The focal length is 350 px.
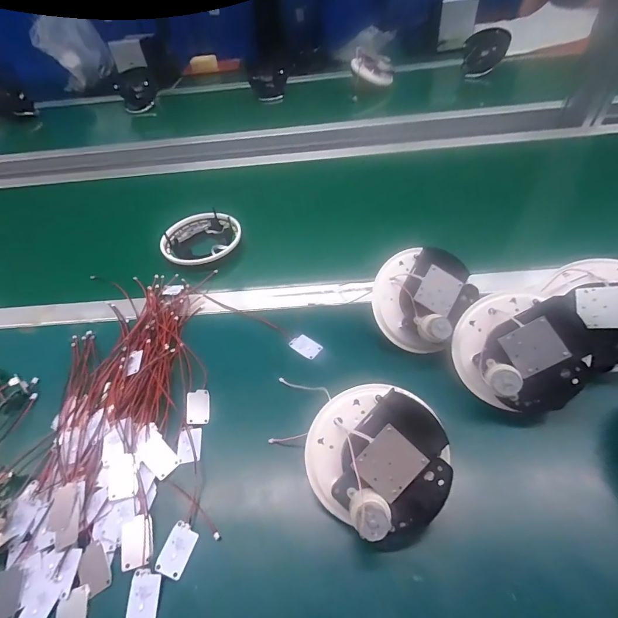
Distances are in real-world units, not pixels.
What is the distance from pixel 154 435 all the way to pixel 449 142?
1194mm

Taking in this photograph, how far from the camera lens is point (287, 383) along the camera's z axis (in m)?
0.418

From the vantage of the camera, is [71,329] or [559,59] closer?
[71,329]

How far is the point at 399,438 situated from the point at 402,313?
17.1 cm

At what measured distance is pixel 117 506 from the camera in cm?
33.6

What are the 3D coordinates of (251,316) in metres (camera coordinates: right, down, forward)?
(-0.080, 0.011, 0.489)

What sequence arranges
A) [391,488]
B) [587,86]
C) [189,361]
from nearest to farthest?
[391,488], [189,361], [587,86]

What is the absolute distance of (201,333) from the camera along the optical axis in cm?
47.5

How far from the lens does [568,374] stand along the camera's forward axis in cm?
34.2

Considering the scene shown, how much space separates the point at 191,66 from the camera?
1.292 metres

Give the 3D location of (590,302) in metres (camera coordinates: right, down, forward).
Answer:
(0.300, -0.007, 0.374)

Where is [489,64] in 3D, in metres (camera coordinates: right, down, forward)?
(0.527, -0.715, 1.026)

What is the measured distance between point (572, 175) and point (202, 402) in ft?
3.169

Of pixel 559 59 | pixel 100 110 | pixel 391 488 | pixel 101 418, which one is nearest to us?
pixel 391 488

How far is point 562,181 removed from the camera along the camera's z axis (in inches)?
34.48

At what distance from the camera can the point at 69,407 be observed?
0.404 m

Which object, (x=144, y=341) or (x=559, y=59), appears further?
(x=559, y=59)

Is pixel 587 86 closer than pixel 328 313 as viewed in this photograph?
No

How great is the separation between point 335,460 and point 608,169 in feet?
2.881

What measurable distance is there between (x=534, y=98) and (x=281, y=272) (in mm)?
1142

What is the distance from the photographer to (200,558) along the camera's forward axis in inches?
12.40

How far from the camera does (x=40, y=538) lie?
33.0 centimetres

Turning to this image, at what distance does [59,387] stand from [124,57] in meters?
1.168
